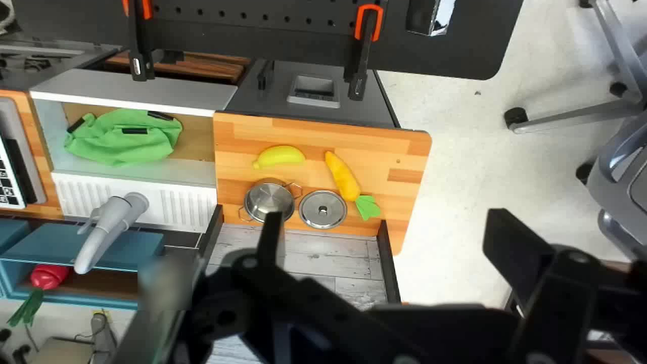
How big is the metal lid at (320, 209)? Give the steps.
True size ≈ 9.6 cm
Edges: (299, 209), (347, 209)
Apparent size = 347 − 299 = 48 px
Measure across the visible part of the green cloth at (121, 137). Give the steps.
True size ≈ 21.6 cm
Edges: (71, 133), (176, 142)
Apparent size = √((176 − 71)² + (142 − 133)²) = 105 px
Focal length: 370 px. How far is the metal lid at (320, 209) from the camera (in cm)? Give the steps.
Distance from the camera = focal length × true size / apparent size = 370 × 9.6 / 48 = 74.0 cm
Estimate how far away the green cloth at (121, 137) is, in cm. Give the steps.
Distance from the camera = focal length × true size / apparent size = 370 × 21.6 / 105 = 76.1 cm
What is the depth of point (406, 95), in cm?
118.9
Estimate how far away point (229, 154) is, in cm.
69.7
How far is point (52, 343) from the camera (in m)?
2.012
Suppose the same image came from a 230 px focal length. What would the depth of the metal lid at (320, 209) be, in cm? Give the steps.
Distance from the camera = focal length × true size / apparent size = 230 × 9.6 / 48 = 46.0 cm
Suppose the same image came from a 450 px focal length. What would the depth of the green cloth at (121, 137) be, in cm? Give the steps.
Distance from the camera = focal length × true size / apparent size = 450 × 21.6 / 105 = 92.6 cm
